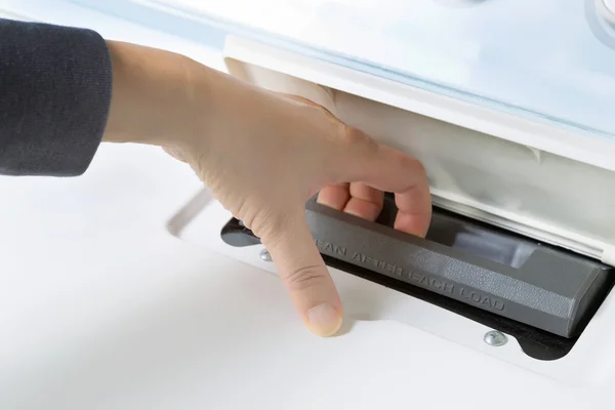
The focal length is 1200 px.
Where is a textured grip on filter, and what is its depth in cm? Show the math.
Location: (469, 273)
Opposite edges: (310, 228), (597, 299)
Span in pixels = √((597 − 310)² + (299 − 228)²) = 296 px
Physical span ≈ 14.5 cm
Distance = focal length × physical span / span in pixels = 1200 × 14.5 / 296 = 58.8 cm
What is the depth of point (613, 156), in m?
0.54
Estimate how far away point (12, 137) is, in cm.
50.2
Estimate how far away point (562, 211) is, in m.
0.61
